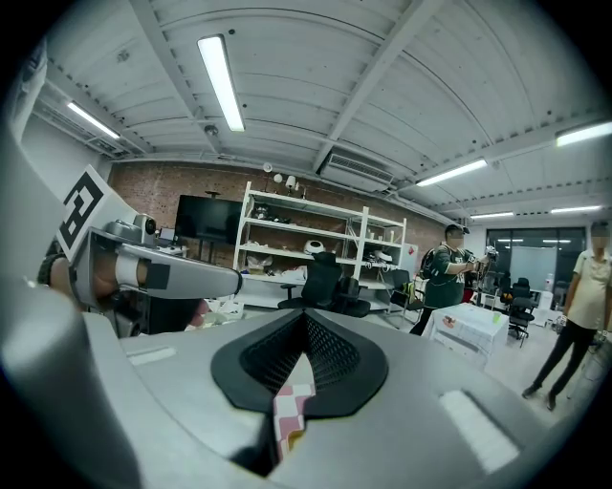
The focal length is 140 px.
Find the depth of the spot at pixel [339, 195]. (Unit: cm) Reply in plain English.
The spot at pixel [339, 195] has a depth from the camera of 277.7 centimeters.
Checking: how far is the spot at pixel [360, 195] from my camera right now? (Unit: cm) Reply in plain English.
Looking through the camera, the spot at pixel [360, 195] is about 286.5 centimeters away.
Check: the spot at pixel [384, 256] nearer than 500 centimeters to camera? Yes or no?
yes
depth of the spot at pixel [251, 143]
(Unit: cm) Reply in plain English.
The distance between the lens and the spot at pixel [251, 143] is 217.3 centimeters.
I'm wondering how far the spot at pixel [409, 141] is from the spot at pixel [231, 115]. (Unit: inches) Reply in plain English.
Measured in 3D, the distance from the spot at pixel [231, 115] to the spot at pixel [409, 141] is 87.9 inches.
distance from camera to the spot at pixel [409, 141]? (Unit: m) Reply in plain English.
From the viewpoint of this photo, the spot at pixel [409, 141] is 1.496 meters away.
